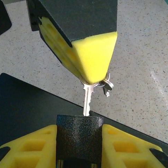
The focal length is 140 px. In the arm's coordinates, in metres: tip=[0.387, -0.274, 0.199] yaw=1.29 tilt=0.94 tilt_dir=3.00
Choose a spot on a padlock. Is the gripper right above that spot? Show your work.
Padlock: pixel (80, 137)
Going straight down, the gripper lands at: (78, 133)
Offset right in the picture: about 0.002 m
Offset up in the picture: about -0.004 m
Picture right, in the arm's axes = (cos(yaw), sin(yaw)) = (cos(1.29), sin(1.29)) = (0.277, 0.961)
Picture up, in the arm's axes = (-sin(yaw), cos(yaw)) = (-0.961, 0.277)
Move = offset right * picture right + offset up * picture up = 0.002 * (0.277, 0.961) + (-0.004) * (-0.961, 0.277) = (0.004, 0.001) m
New position = tip + move = (0.387, -0.274) + (0.004, 0.001) = (0.391, -0.273) m
Distance to move = sqrt(0.004^2 + 0.001^2) = 0.004 m
Lined up (within 0.02 m)? 0.004 < 0.02, so yes
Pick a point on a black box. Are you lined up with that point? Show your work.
Black box: pixel (11, 116)
Going straight down, the gripper lands at: (78, 133)
Offset right in the picture: about -0.062 m
Offset up in the picture: about 0.016 m
Picture right, in the arm's axes = (cos(yaw), sin(yaw)) = (cos(1.29), sin(1.29)) = (0.277, 0.961)
Picture up, in the arm's axes = (-sin(yaw), cos(yaw)) = (-0.961, 0.277)
Move = offset right * picture right + offset up * picture up = -0.062 * (0.277, 0.961) + 0.016 * (-0.961, 0.277) = (-0.033, -0.055) m
New position = tip + move = (0.387, -0.274) + (-0.033, -0.055) = (0.354, -0.329) m
Distance to move = sqrt((-0.033)^2 + (-0.055)^2) = 0.064 m
Lined up (within 0.02 m)? 0.064 >= 0.02, so no
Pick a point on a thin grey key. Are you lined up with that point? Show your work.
Thin grey key: pixel (87, 99)
Going straight down, the gripper lands at: (78, 133)
Offset right in the picture: about 0.006 m
Offset up in the picture: about 0.025 m
Picture right, in the arm's axes = (cos(yaw), sin(yaw)) = (cos(1.29), sin(1.29)) = (0.277, 0.961)
Picture up, in the arm's axes = (-sin(yaw), cos(yaw)) = (-0.961, 0.277)
Move = offset right * picture right + offset up * picture up = 0.006 * (0.277, 0.961) + 0.025 * (-0.961, 0.277) = (-0.022, 0.013) m
New position = tip + move = (0.387, -0.274) + (-0.022, 0.013) = (0.365, -0.261) m
Distance to move = sqrt((-0.022)^2 + 0.013^2) = 0.026 m
Lined up (within 0.02 m)? 0.026 >= 0.02, so no
